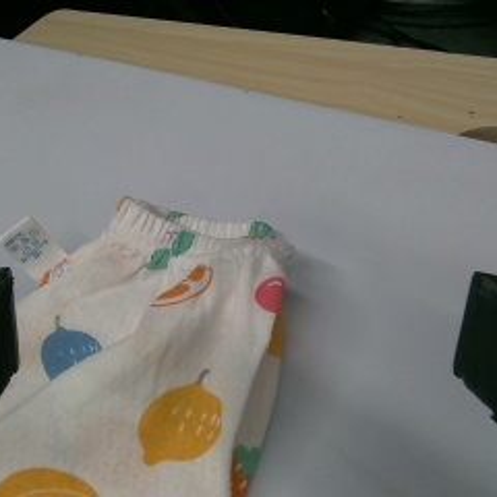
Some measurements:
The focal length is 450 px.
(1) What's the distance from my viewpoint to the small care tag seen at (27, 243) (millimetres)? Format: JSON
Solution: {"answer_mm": 219}
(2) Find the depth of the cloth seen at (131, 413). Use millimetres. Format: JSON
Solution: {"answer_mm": 168}
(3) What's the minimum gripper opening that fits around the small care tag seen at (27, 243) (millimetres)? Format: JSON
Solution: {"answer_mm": 27}
